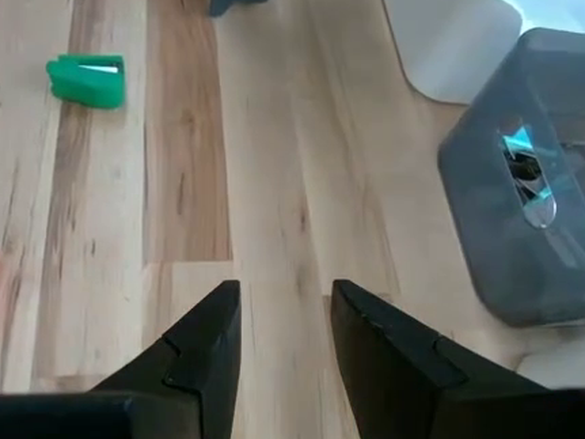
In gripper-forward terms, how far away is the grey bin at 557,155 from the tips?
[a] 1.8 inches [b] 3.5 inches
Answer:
b
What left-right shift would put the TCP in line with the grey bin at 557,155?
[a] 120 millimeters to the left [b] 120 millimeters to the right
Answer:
b
